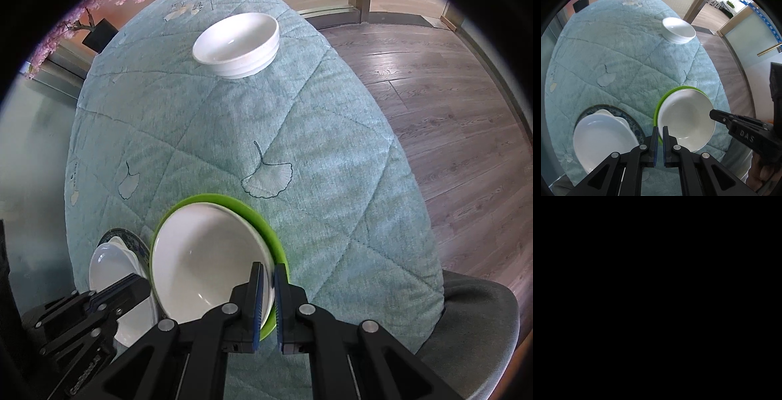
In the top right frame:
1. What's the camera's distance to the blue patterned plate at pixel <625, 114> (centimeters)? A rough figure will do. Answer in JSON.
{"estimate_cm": 17}
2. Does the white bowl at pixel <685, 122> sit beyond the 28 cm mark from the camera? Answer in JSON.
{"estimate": false}
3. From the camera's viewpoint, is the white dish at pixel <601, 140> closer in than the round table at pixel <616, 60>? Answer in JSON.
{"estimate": true}
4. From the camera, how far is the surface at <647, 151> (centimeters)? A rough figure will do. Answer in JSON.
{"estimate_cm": 7}
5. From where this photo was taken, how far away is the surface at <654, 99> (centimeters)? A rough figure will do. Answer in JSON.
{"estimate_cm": 20}
